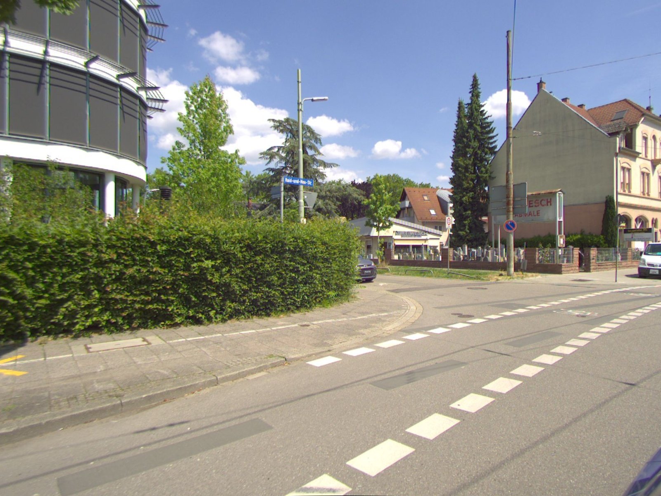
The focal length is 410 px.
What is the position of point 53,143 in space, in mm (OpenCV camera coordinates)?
(-8774, -3191, 13292)

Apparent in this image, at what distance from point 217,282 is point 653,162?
4373 cm

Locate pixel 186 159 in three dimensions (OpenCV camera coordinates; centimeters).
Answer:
(-632, -372, 1821)

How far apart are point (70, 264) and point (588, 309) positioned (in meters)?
10.8

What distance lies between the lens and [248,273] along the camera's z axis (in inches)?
326

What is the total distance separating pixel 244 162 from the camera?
65.7 ft

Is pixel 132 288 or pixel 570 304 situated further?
pixel 570 304

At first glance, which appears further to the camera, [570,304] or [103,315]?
[570,304]

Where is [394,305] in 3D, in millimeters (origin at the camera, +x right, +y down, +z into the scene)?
(1621, 1400, 10335)

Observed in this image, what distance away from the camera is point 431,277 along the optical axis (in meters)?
20.6

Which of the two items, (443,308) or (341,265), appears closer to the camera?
(443,308)

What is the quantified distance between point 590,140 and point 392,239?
1879 centimetres

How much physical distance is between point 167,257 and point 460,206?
127 ft

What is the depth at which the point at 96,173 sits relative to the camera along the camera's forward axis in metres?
15.1

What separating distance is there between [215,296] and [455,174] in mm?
39459

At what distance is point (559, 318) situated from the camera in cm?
837

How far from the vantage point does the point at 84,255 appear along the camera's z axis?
6.79 metres

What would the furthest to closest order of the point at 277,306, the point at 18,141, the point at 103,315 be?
the point at 18,141, the point at 277,306, the point at 103,315

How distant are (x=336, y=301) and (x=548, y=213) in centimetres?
1834

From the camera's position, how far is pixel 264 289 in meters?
8.59

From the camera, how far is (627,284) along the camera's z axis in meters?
16.1

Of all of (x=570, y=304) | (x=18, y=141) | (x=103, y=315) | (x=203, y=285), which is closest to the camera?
(x=103, y=315)

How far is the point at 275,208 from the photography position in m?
69.5
